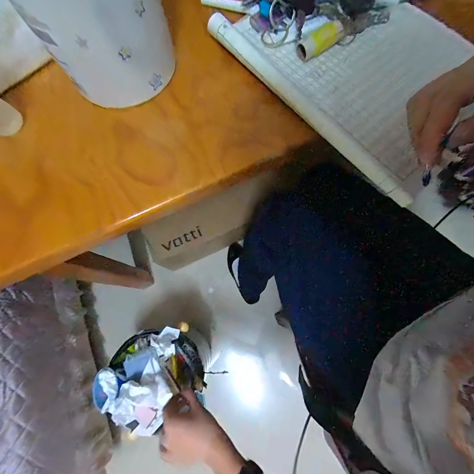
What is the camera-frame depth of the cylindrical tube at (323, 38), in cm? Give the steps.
Opposite edges: (296, 54), (343, 25)
Real size parallel to the image plane ≈ 5.6 cm
Size in pixels = √((343 - 296)² + (54 - 25)²) = 55 px
Focal length ≈ 250 px
Depth = focal length × real size / size in pixels = 250 × 5.6 / 55 = 25.5 cm
